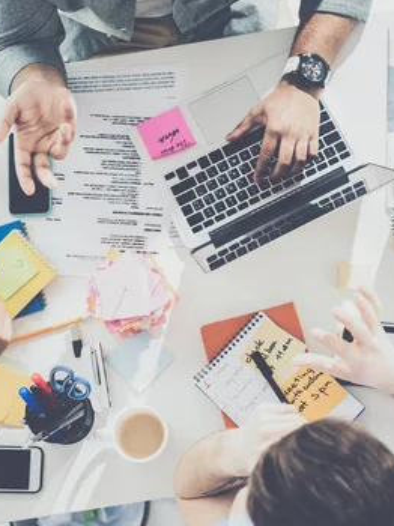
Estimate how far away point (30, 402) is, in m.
1.124
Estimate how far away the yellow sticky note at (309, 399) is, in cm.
118.4
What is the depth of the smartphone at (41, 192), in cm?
126.6
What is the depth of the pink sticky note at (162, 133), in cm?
126.4
